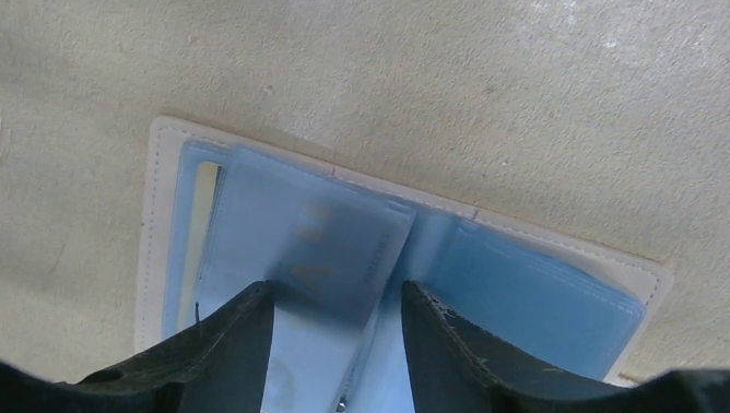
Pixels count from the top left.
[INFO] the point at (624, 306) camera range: 137 millimeters
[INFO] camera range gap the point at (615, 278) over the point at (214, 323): 43 millimeters
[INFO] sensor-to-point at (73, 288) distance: 178 millimeters
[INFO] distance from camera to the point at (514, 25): 122 millimeters
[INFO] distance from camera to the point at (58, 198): 163 millimeters
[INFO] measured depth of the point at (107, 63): 141 millimeters
